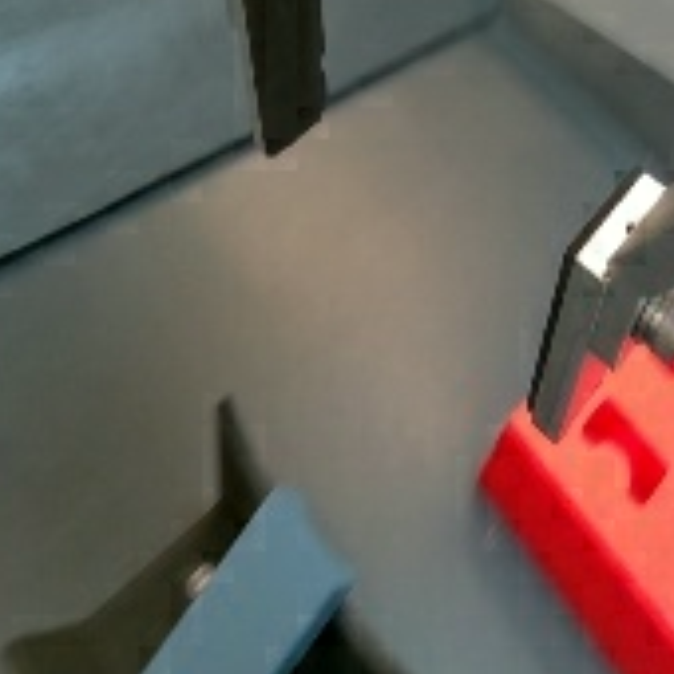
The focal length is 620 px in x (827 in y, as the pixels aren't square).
Query: If I'm looking through this camera, how far away is pixel (509, 568)?
[A] 323 millimetres
[B] 162 millimetres
Result: A
Query: Pixel (124, 81) — depth?
[A] 191 millimetres
[B] 92 millimetres
[C] 44 millimetres
[D] 397 millimetres
Result: D
Query: the depth at pixel (231, 303)?
[A] 380 millimetres
[B] 755 millimetres
[C] 191 millimetres
Result: A
Query: What distance separates pixel (53, 57) from the camera?
[A] 801 millimetres
[B] 375 millimetres
Result: B
Query: Would pixel (628, 632) be more than 370 millimetres from the camera in this shot?
[A] No
[B] Yes
Result: A
Query: What's the spatial distance between pixel (509, 568) and pixel (608, 410)?
[A] 153 millimetres
[B] 25 millimetres
[C] 45 millimetres
[D] 83 millimetres
Result: D
Query: Quick one: depth of pixel (608, 410)?
[A] 181 millimetres
[B] 322 millimetres
Result: B
Query: Give me the direct distance from pixel (176, 9) to pixel (628, 632).
[A] 201 millimetres
[B] 733 millimetres
[C] 384 millimetres
Result: C
